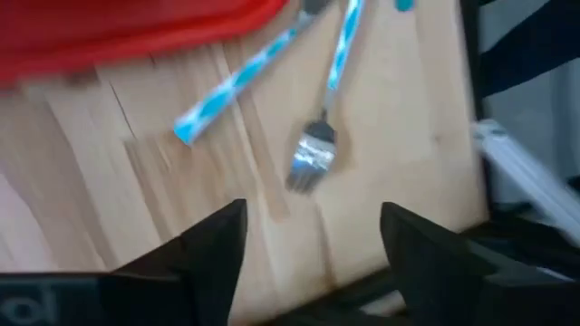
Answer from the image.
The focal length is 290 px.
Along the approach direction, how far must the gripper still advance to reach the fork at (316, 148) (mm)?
153
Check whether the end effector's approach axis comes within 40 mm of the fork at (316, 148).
Yep
